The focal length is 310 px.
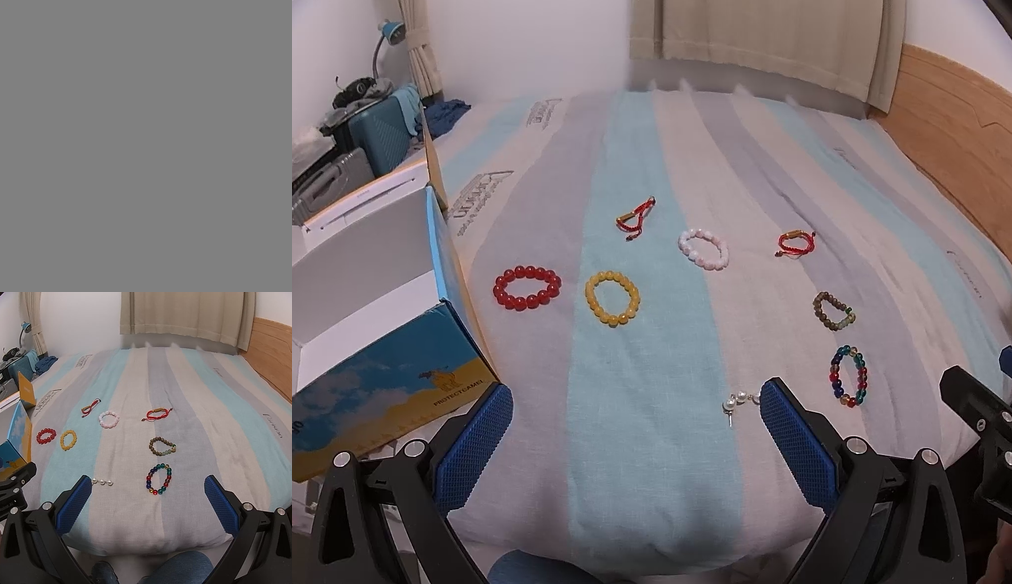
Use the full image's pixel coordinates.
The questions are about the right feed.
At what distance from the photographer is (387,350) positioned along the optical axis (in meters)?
0.145

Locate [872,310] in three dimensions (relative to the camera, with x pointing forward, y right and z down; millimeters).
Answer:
(333, 299, 22)

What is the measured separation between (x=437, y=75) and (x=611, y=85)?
772 millimetres

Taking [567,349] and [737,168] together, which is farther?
[737,168]

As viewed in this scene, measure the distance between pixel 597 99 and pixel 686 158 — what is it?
581 mm

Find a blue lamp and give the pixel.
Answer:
(390, 31)

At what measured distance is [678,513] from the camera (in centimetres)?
18.7

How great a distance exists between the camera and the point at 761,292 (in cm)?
34.2

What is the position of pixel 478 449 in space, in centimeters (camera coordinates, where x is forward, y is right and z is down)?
(7.3, -5.3, 4.8)

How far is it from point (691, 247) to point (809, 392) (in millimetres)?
221

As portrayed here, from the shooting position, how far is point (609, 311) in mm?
317

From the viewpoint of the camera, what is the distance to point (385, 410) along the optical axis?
16.5 centimetres

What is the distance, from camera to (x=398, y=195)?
41.5cm

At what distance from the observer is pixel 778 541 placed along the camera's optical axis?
0.168 meters

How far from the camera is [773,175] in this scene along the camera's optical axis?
60.0 centimetres

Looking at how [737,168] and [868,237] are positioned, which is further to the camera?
[737,168]

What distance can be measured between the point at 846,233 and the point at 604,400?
47.6 centimetres

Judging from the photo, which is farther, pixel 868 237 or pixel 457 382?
pixel 868 237
